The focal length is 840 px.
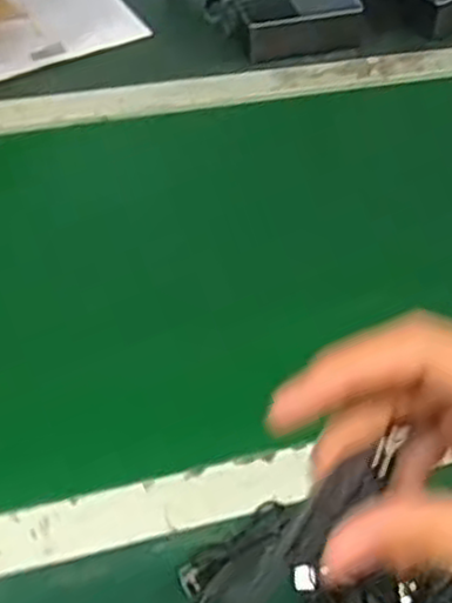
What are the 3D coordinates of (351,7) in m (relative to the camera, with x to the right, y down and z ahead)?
(0.135, -0.315, 0.876)

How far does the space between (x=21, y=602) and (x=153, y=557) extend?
0.079 meters

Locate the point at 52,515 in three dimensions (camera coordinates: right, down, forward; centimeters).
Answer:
(-10.7, 13.4, 56.2)

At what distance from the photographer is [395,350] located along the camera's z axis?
0.802 ft

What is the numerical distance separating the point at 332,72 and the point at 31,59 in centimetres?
31.4

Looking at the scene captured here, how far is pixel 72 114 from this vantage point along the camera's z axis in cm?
84.4

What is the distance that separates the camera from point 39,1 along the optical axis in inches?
36.67

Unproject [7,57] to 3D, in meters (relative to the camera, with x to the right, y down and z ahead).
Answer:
(-0.219, -0.249, 0.875)

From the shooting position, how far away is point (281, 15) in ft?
2.833

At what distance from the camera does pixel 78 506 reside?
1.857 feet

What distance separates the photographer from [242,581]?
25.4 cm

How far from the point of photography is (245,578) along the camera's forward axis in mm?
254

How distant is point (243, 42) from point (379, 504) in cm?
71.6

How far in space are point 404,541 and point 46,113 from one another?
26.81 inches

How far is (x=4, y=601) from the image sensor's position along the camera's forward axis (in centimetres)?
53.3

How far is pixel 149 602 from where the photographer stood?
0.527 metres
